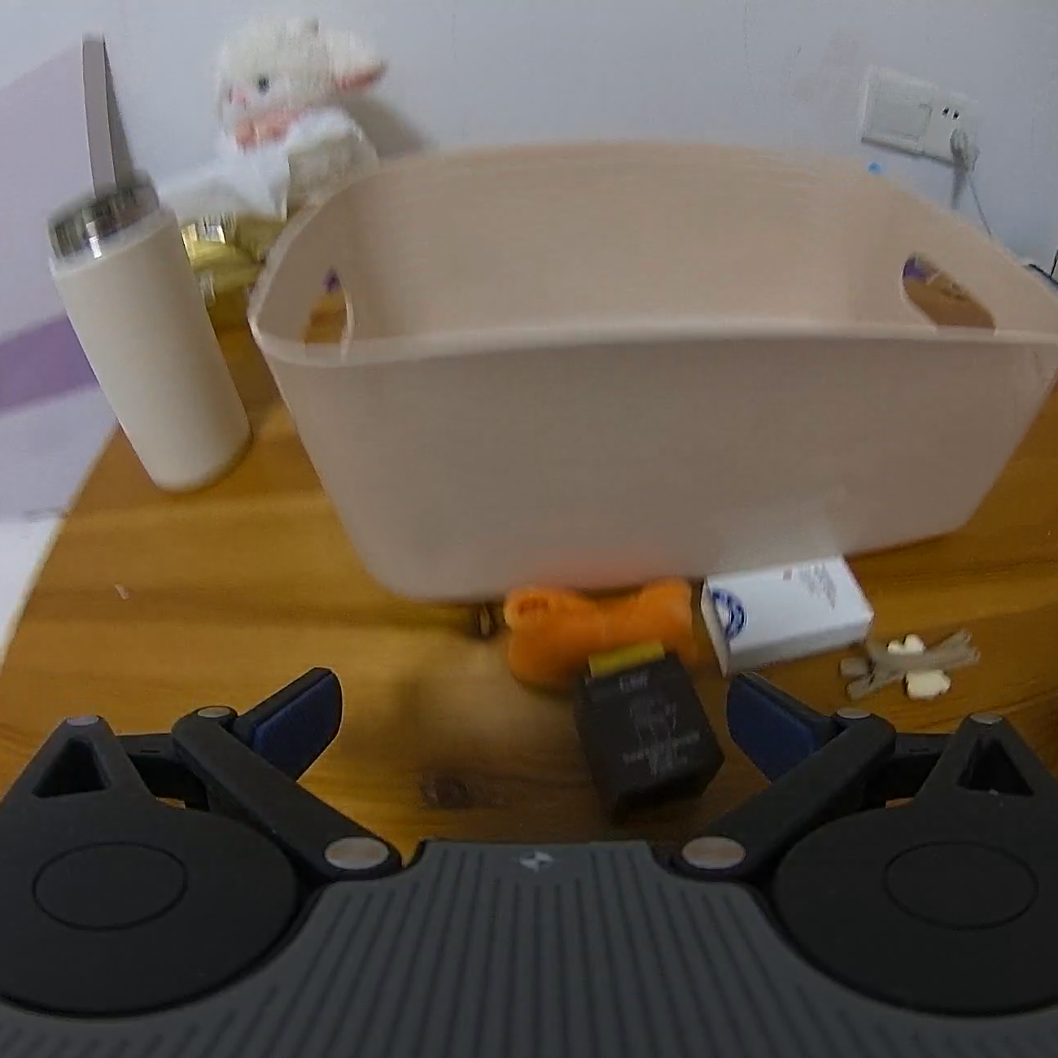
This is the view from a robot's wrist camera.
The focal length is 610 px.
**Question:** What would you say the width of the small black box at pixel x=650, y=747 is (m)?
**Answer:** 0.035 meters

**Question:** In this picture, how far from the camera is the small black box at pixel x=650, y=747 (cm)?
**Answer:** 15.3 centimeters

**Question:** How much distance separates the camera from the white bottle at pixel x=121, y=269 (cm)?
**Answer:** 18.7 centimeters

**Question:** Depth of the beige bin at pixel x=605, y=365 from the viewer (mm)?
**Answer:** 132 millimeters

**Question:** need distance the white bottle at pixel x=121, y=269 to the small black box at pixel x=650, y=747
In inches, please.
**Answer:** 10.2 inches

